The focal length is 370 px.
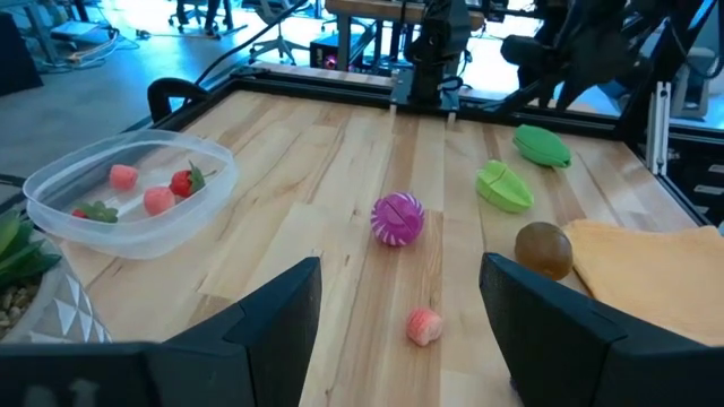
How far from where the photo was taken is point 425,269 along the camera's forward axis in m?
0.36

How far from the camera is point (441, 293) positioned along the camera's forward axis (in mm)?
338

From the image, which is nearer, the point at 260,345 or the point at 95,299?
the point at 260,345

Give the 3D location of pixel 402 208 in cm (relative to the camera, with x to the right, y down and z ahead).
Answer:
(3.6, 0.1, 36.4)

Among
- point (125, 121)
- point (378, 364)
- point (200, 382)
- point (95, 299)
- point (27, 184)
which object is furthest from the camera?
point (125, 121)

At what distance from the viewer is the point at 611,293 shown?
0.34 m

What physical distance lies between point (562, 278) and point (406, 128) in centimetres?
36.6

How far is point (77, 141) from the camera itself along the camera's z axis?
2246 mm

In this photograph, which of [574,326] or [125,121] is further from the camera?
[125,121]

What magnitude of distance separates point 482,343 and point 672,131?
0.63m

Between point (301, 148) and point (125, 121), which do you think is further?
point (125, 121)

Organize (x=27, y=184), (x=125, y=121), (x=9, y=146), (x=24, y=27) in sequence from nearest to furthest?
(x=27, y=184)
(x=9, y=146)
(x=125, y=121)
(x=24, y=27)

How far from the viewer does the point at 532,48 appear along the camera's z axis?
478 millimetres

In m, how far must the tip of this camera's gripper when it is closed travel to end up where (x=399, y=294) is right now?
0.23

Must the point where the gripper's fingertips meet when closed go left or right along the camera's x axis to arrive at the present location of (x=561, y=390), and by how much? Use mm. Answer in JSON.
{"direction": "right", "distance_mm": 27}

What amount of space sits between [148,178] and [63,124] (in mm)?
2681

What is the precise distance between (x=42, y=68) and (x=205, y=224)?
402.0 cm

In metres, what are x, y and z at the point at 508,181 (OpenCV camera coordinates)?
(0.172, -0.031, 0.440)

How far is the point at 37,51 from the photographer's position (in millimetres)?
3248

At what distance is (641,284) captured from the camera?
0.35m

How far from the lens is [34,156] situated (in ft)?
6.83

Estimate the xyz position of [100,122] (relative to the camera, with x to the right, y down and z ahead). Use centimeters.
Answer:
(-181.3, -57.9, 247.8)

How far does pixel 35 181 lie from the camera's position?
0.35 m

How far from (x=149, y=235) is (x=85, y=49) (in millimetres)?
4382

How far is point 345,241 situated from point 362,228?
0.03m

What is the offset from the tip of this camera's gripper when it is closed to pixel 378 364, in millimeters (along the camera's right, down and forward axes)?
(0, 101, 169)

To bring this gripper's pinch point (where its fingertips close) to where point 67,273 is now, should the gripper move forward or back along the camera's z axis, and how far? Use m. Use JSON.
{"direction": "forward", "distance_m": 0.064}
